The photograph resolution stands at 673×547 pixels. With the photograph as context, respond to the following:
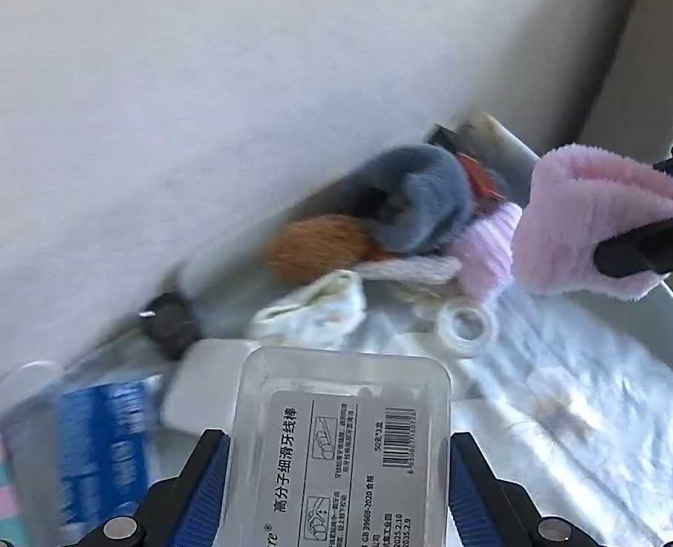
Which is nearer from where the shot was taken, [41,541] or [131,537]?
[131,537]

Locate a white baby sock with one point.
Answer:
(316, 314)

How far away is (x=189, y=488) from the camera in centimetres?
8.5

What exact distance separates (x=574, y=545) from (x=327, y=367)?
7.6 cm

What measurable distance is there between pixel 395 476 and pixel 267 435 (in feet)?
0.111

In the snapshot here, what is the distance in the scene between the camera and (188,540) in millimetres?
74

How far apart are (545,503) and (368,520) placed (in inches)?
8.55

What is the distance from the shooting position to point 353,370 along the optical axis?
11.9 centimetres

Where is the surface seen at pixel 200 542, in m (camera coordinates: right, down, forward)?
(-0.029, 0.055, 0.080)

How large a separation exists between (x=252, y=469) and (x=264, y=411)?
1.6 centimetres

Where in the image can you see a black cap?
(171,328)

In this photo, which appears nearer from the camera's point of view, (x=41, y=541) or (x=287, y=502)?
(x=287, y=502)

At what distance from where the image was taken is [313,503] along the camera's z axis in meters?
0.098

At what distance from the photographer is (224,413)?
0.272 m

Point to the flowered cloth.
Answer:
[599,436]

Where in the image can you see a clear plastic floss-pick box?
(339, 510)

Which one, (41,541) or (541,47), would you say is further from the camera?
(541,47)

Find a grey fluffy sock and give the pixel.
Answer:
[413, 191]

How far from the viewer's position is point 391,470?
10.3cm

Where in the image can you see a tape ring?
(469,328)

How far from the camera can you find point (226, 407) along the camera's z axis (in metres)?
0.274

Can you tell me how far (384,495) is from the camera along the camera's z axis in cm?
9.9

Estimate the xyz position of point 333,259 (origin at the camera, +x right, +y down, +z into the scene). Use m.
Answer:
(-0.002, -0.010, 0.324)
